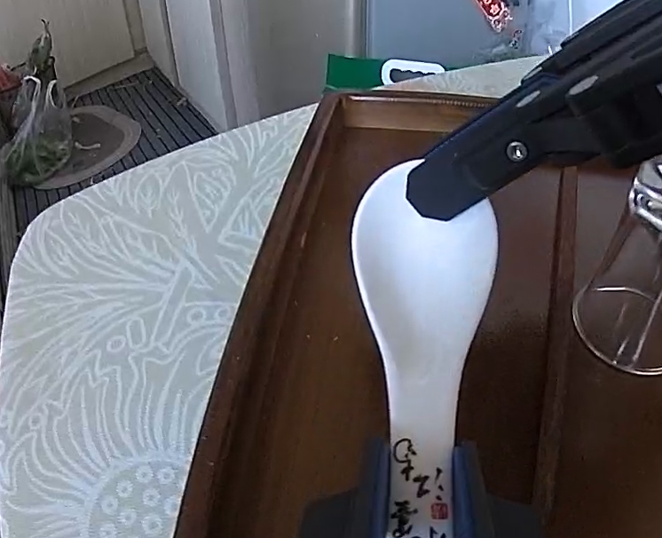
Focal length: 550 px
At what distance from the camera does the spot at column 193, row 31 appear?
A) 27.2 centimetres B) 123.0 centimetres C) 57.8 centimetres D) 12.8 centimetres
B) 123.0 centimetres
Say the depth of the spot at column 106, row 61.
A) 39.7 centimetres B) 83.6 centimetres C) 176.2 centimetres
C) 176.2 centimetres
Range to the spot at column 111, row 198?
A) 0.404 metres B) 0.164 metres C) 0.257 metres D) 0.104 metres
C) 0.257 metres
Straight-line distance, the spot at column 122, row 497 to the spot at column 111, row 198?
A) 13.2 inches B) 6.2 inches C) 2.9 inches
B) 6.2 inches
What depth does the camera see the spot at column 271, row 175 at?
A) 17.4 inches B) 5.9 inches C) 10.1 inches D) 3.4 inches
C) 10.1 inches
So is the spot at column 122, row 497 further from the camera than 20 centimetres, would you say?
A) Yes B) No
B) No
